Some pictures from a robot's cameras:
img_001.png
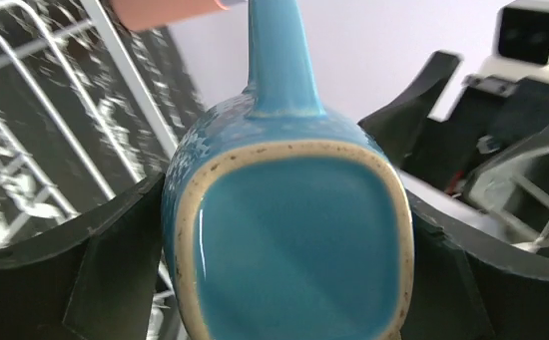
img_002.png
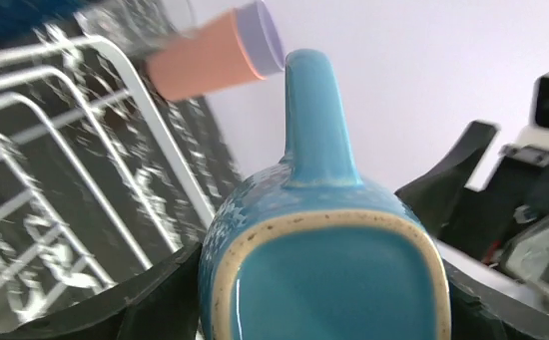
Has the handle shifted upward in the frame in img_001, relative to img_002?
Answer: Yes.
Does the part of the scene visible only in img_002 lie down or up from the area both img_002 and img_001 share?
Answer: Up.
